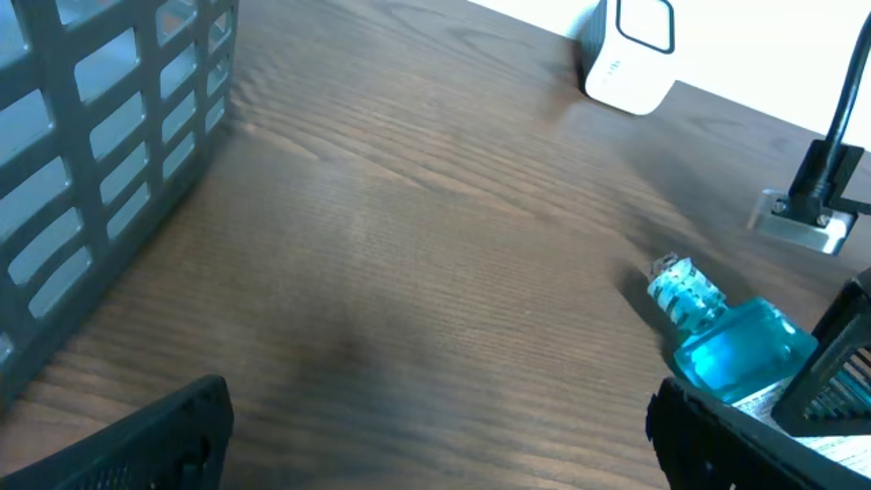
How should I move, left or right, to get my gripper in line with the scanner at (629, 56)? right
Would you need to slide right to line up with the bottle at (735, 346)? yes
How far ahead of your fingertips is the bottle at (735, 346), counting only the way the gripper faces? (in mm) 130 millimeters
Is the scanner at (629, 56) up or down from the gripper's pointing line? up
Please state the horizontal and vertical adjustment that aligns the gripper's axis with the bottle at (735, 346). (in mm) right by 171 millimeters; down by 90 millimeters
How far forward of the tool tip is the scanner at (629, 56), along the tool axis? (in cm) 39.3 centimeters
